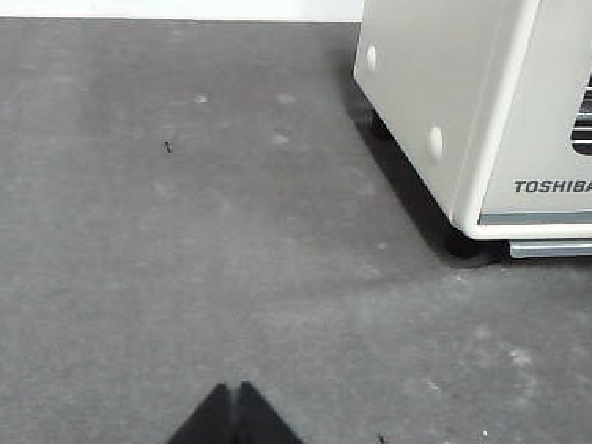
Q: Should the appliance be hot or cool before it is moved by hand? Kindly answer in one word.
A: Cool
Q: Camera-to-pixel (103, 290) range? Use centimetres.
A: It's about 33.5 centimetres away.
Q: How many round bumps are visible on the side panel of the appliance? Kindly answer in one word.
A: Two
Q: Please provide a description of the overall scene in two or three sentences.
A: A cream-coloured Toshiba appliance, resembling a toaster oven, stands on a dark grey surface at the upper right and is only partly in view. The surface is otherwise mostly bare, with a few pale marks and small dark specks. A white strip runs along the top edge, and the dark tips of a gripper are visible at the bottom.
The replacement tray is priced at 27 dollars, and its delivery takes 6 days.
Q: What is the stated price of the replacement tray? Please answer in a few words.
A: 27 dollars
